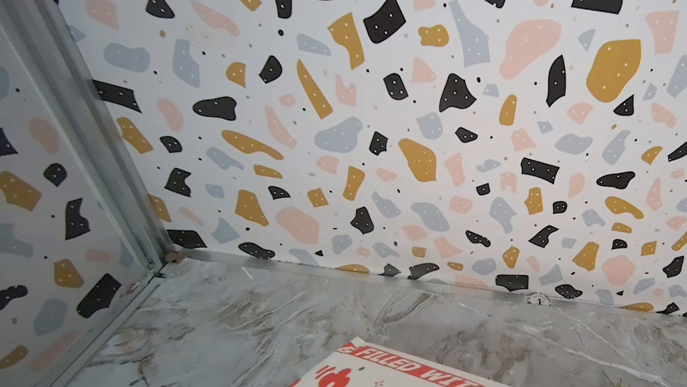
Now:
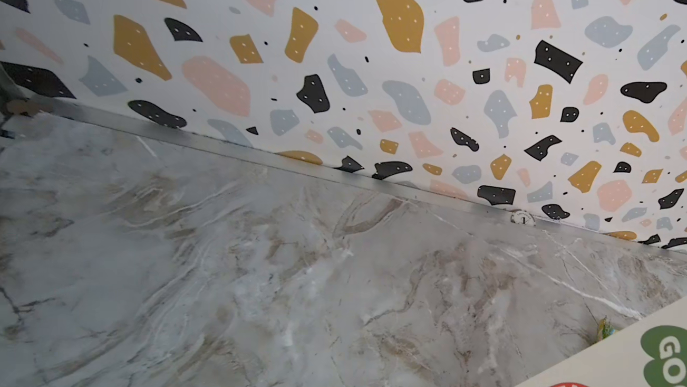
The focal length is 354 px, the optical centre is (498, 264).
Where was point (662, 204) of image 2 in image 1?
[668, 273]
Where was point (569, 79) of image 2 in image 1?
[552, 181]
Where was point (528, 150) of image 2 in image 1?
[531, 240]
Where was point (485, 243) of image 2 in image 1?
[503, 322]
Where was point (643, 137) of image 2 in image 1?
[628, 216]
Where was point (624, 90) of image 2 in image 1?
[599, 182]
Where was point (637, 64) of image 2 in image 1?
[604, 162]
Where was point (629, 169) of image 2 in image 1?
[625, 245]
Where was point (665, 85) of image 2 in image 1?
[633, 173]
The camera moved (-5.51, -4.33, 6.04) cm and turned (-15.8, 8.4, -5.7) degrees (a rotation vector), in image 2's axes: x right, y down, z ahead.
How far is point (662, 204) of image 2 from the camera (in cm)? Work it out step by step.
Match in image 1: (668, 273)
Lens distortion: small
Without the rotation = (668, 273) rotated by (15.8, -8.4, 5.7) degrees = (614, 190)
Parallax in x = 614 - 662 = -48 px
Pixels from centre = 614 - 498 = 116 px
Depth = (focal length · move right - pixels from centre · move ahead) / parallax = (354 · (-5.51) - 116 · 6.04) / (-48) = (-1950.54 - 700.64) / (-48) = -2651.18 / (-48) = 55.2 cm
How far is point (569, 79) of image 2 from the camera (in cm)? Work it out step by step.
Match in image 1: (552, 181)
Lens distortion: small, but non-square pixels can throw off triangulation
Depth by eye ≈ 38.6 cm
